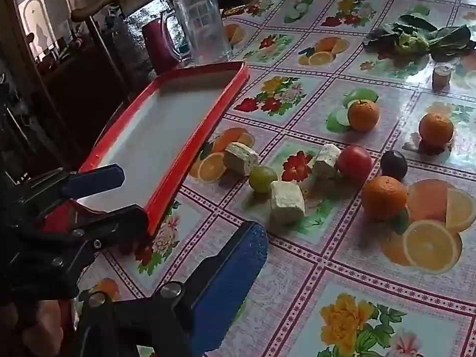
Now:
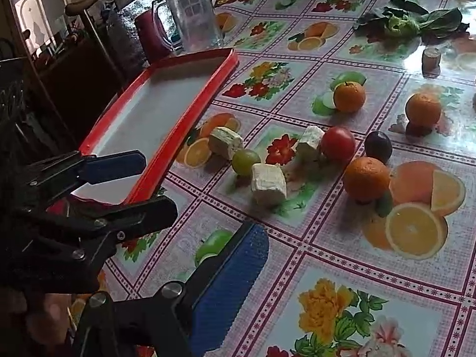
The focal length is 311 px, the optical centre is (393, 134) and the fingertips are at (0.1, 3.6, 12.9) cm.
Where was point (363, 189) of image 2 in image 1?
[380, 207]
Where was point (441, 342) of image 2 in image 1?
[457, 351]
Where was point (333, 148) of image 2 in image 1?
[350, 166]
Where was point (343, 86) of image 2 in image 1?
[357, 104]
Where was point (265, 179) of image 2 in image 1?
[284, 196]
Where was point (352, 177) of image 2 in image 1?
[370, 195]
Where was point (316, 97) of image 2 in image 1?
[329, 114]
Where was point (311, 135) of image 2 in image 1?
[328, 153]
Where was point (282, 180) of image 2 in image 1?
[300, 197]
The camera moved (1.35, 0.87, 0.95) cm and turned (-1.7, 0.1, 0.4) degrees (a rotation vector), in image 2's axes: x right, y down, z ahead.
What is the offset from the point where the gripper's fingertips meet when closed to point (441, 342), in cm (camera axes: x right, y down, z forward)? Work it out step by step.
Match in image 1: (457, 351)
Lens distortion: too large to triangulate
Estimated depth ≈ 16.1 cm
Right of the camera ≈ 3.0 cm
Down from the camera ≈ 13.0 cm
From the fingertips = (right, down, depth) - fingertips = (3.0, 13.0, 16.1) - (0.1, 3.6, 12.9) = (2.9, 9.4, 3.2) cm
Between the fingers? no
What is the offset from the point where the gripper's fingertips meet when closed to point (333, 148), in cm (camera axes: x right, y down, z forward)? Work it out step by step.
Match in image 1: (350, 166)
Lens distortion: small
Without the rotation = (350, 166) rotated by (1.7, -0.1, -0.4) degrees = (350, 157)
Parallax in x = 350 - 333 = 17 px
Pixels from centre = 350 - 393 = -43 px
Depth = (focal length · move right - pixels from centre · move ahead) / parallax = (311 · 1.35 - (-43) · 0.95) / 17 = (419.85 - (-40.85)) / 17 = 460.7 / 17 = 27.1 cm
Right of the camera = (x - centre x) · depth / focal length = (333 - 393) · 27.1 / 311 = -5.2 cm
Down from the camera = (y - centre y) · depth / focal length = (148 - 134) · 27.1 / 311 = 1.2 cm
From the fingertips = (right, down, depth) - fingertips = (-5.2, 1.2, 27.1) - (0.1, 3.6, 12.9) = (-5.3, -2.4, 14.2) cm
Between the fingers? no
